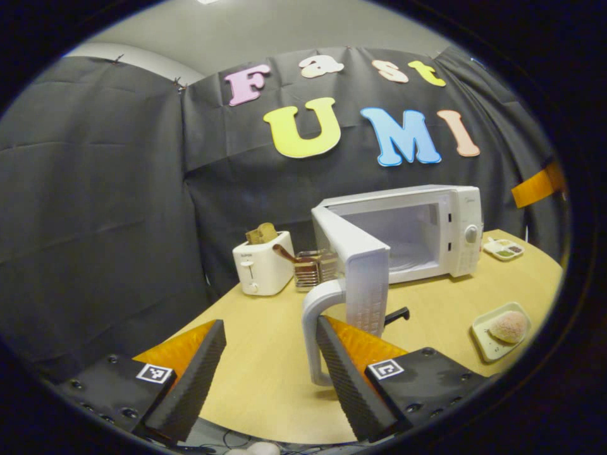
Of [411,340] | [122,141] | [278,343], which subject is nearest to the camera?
[411,340]

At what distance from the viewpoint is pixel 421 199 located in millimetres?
429

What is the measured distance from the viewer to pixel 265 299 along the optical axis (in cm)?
57.4

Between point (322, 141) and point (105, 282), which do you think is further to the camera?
point (322, 141)

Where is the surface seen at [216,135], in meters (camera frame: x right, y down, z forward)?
(-0.441, -0.569, 0.907)

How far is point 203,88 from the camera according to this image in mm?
907

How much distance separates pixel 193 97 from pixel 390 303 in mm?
1555

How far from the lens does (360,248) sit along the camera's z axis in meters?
0.143

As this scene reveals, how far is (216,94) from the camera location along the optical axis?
90.6 cm

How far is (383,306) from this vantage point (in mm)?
142

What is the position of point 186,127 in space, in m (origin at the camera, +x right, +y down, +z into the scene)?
(-0.660, -0.687, 0.912)

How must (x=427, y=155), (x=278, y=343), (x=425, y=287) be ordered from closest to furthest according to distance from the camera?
(x=278, y=343) → (x=425, y=287) → (x=427, y=155)

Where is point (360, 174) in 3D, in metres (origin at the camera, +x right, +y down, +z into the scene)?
(0.266, -0.269, 0.862)

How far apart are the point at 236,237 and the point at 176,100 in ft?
3.638

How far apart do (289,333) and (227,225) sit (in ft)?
2.310

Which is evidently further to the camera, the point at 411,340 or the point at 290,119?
the point at 290,119

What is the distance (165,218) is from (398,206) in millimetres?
913

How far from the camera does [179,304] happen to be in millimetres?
766

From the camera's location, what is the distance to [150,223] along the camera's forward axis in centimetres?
69.6

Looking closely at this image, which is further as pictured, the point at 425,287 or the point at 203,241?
the point at 203,241

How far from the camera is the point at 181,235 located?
2.761 ft

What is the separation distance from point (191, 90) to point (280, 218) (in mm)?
1197

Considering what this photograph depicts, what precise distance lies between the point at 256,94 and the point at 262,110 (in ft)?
0.558
